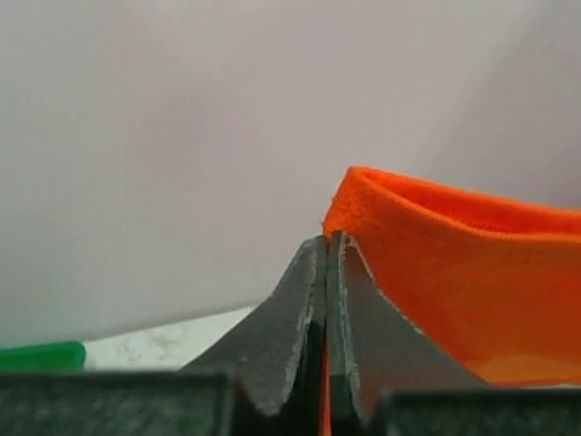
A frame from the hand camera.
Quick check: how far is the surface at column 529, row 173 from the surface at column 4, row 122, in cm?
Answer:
69.9 centimetres
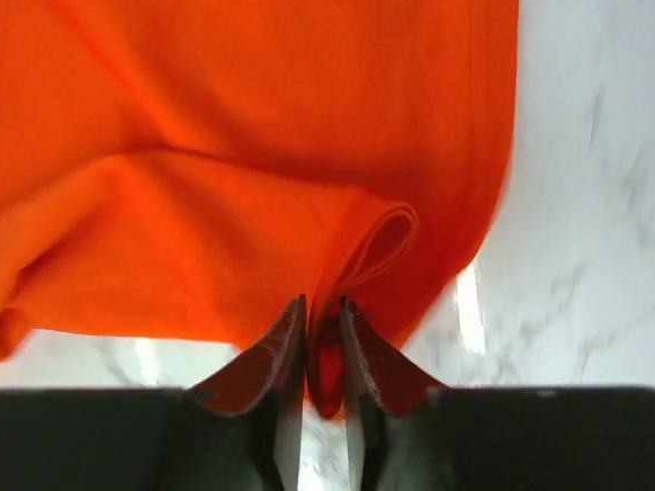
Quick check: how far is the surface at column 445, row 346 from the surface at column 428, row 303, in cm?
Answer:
2.7 centimetres
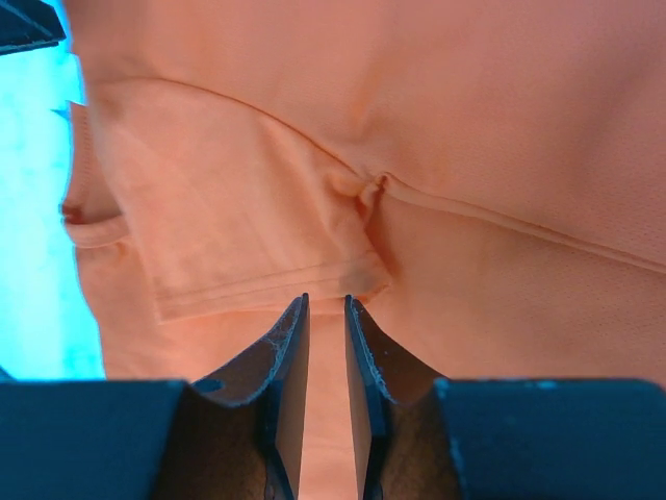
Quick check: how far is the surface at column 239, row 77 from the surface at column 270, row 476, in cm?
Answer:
16.3 centimetres
